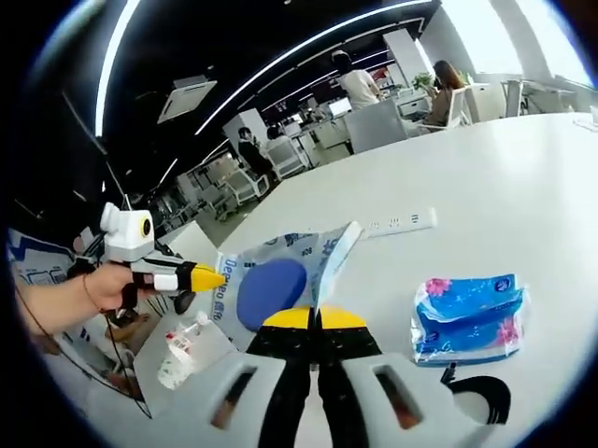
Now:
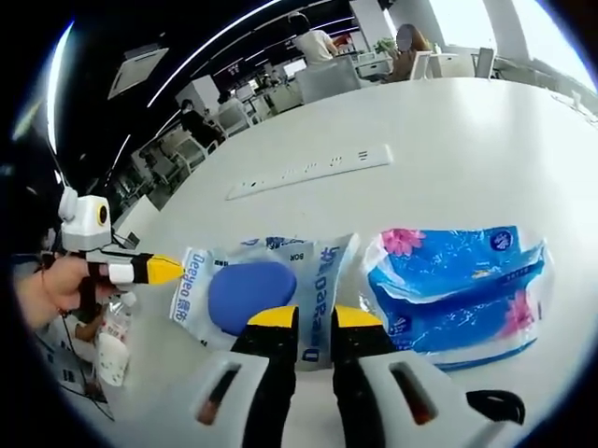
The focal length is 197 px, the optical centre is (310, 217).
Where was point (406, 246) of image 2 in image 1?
[440, 290]
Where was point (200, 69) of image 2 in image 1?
[247, 102]
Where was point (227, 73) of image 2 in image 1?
[275, 109]
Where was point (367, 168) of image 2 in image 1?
[417, 230]
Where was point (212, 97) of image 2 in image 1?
[260, 130]
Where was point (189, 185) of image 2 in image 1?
[252, 222]
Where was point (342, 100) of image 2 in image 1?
[391, 152]
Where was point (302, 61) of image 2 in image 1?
[346, 99]
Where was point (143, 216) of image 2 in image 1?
[191, 239]
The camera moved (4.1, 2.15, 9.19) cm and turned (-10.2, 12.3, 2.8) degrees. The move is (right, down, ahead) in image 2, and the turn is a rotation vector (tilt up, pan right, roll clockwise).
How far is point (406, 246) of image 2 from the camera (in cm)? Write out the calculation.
Match in image 1: (440, 290)
Lens distortion: too large to triangulate
Estimated depth ≈ 13.7 cm
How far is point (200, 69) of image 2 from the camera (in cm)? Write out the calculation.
Match in image 1: (247, 102)
Lens distortion: too large to triangulate
Estimated depth ≈ 376.6 cm
